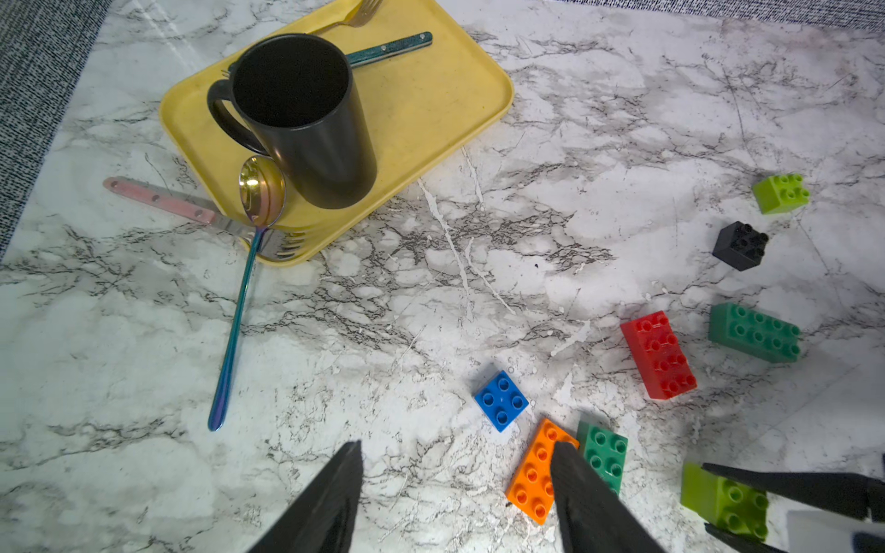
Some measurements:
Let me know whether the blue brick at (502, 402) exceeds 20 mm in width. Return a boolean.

true

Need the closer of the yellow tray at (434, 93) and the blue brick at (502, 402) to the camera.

blue brick

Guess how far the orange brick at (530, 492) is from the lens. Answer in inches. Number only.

9.1

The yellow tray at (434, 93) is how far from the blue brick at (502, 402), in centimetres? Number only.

28.8

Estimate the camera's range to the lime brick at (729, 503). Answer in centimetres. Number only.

20.3

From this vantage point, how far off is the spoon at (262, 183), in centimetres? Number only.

25.1

